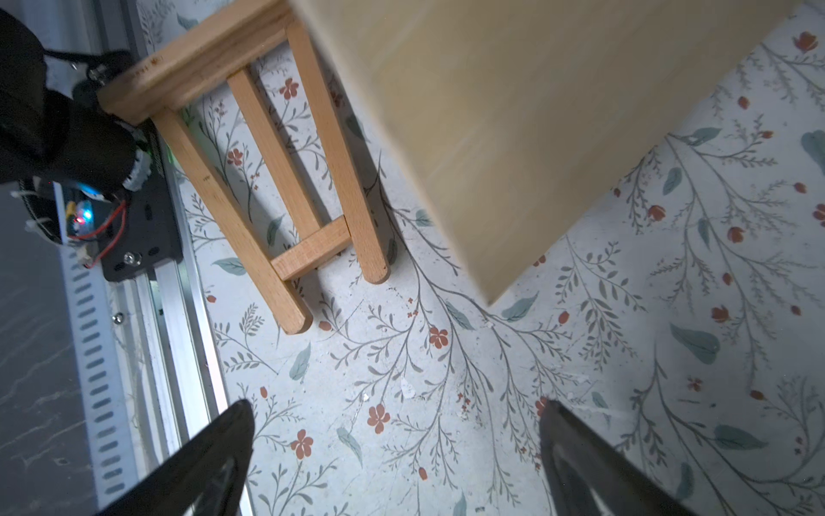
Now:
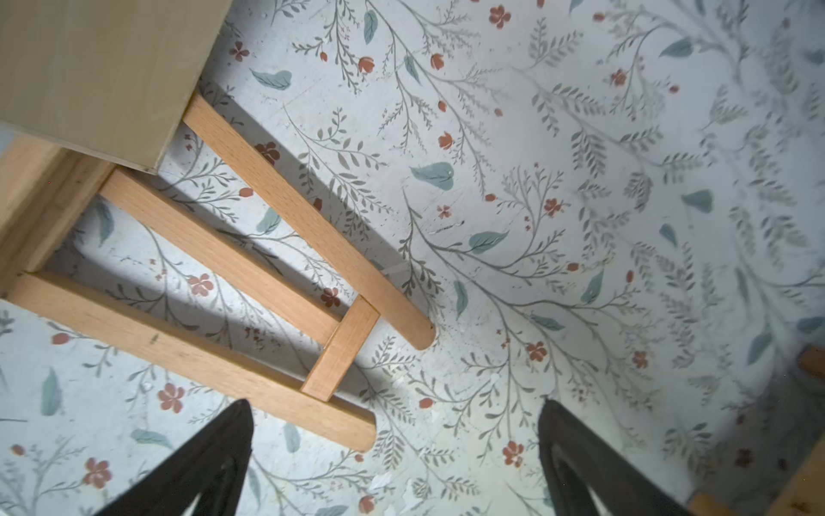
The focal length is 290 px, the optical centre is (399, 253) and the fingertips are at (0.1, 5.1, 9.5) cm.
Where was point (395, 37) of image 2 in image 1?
[695, 198]
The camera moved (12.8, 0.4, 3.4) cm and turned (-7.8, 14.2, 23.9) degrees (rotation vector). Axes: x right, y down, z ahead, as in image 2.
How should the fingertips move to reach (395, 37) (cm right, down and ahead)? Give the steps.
Match in image 1: (695, 198)
Lens distortion: small
Corrected for the turn = (695, 198) rotated by (7.8, -14.2, -23.9) degrees = (543, 81)
Parallax in x = 543 − 395 = 148 px
Pixels from centre = 543 − 399 = 144 px
Depth = (focal length × move right − pixels from centre × move ahead) / parallax = (290 × 12.8 − 144 × 3.4) / 148 = (3712 − 489.6) / 148 = 3222.4 / 148 = 21.8 cm
Right of the camera ≈ -0.3 cm
Down from the camera ≈ -15.2 cm
From the fingertips = (right, down, depth) − fingertips = (-0.3, -15.2, 21.8) − (0.1, 5.1, 9.5) = (-0.4, -20.3, 12.3) cm
Between the fingers? no
